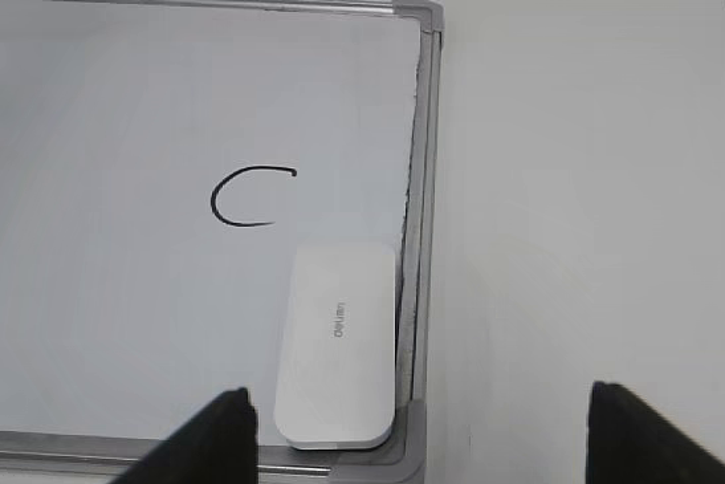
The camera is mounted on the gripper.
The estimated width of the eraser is 68 mm.
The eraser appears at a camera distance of 394 mm.
